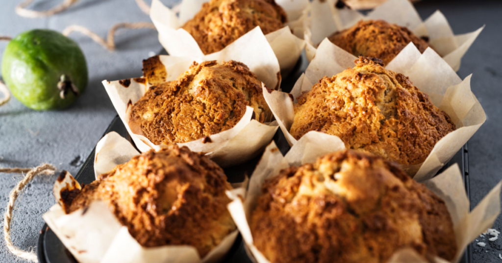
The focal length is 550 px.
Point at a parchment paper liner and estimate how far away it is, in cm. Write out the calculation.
Position in the image: (421, 78)
Edge pixels: (264, 92), (484, 113)
Apparent size = sqrt((484 - 264)^2 + (113 - 92)^2) = 221 px
True size: about 11.6 cm
Depth = focal length * true size / apparent size = 550 * 11.6 / 221 = 28.9 cm
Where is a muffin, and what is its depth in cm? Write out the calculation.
Position in the image: (164, 198)
Edge pixels: (62, 196), (226, 207)
Apparent size = sqrt((226 - 62)^2 + (207 - 196)^2) = 164 px
True size: about 6.6 cm
Depth = focal length * true size / apparent size = 550 * 6.6 / 164 = 22.1 cm
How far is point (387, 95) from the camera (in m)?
0.257
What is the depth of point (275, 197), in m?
0.219
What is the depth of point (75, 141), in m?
0.345
